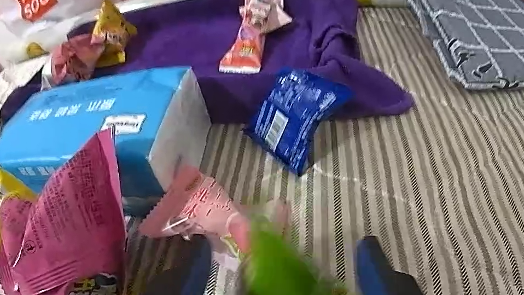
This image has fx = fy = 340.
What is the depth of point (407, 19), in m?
0.352
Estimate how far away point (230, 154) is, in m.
0.225
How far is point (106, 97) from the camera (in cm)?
18.5
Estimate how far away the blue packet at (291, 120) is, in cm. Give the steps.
Real span ≈ 5.7 cm
Edge pixels: (271, 153), (320, 76)
Span in the image = √((320 - 271)² + (153 - 76)²) = 91 px
Depth = focal length · real span / span in the image = 340 · 5.7 / 91 = 21.3 cm
